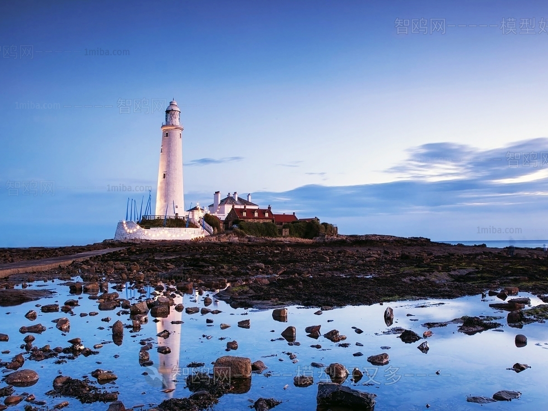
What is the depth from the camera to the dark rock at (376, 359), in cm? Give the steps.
Opposite edges: (367, 361), (389, 356)
Real size parallel to the image plane ≈ 39.4 cm
Size in the image = √((389 - 367)² + (361 - 356)²) = 23 px
Focal length ≈ 430 px
Depth = focal length · real size / size in the image = 430 · 39.4 / 23 = 736.6 cm
